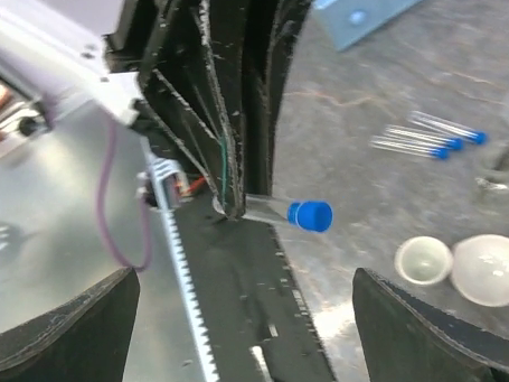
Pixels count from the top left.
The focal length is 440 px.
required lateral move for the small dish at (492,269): right
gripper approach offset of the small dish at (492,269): 133 mm
